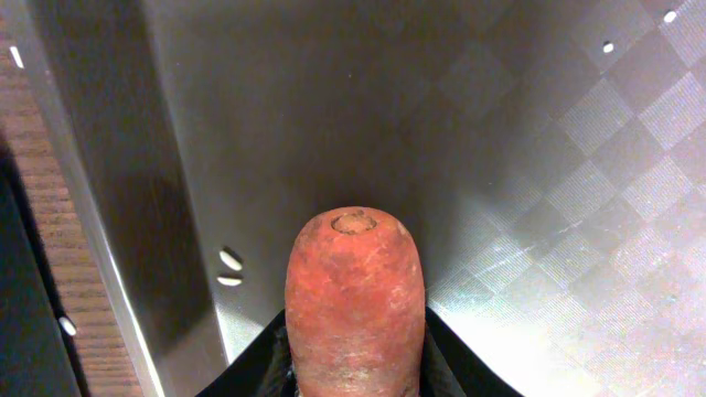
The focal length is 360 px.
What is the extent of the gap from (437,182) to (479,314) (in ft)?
0.130

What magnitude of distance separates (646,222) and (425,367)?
0.207ft

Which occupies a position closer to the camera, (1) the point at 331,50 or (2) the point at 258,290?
(1) the point at 331,50

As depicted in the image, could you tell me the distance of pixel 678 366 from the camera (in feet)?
0.335

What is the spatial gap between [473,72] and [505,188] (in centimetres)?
2.7

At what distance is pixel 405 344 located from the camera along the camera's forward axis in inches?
2.79

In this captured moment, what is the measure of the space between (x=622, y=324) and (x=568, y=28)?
78mm

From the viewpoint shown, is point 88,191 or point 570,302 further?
point 570,302

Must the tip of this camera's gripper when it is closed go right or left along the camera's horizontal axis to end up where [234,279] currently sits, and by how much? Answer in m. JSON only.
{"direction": "left", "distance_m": 0.029}

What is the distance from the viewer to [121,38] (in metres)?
0.067

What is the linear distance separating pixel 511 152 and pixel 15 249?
0.118 meters

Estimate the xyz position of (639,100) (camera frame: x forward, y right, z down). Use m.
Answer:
(0.075, 0.060, -0.021)

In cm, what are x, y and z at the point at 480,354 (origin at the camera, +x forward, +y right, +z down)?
(10.0, 3.5, 4.4)

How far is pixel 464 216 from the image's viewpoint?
84 millimetres

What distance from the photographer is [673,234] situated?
0.085m

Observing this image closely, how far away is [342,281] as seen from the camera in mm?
67

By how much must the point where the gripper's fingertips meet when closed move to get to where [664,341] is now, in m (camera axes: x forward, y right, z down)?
(0.003, 0.087, 0.006)

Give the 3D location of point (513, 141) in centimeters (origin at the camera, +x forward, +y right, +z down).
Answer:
(7.8, 3.4, -1.2)

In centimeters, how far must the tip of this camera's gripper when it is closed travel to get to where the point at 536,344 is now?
5.1

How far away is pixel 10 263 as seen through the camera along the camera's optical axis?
8.5 centimetres

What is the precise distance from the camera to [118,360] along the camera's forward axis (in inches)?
3.92

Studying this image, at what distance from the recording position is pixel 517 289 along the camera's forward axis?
91 mm

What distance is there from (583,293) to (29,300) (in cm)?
14.1
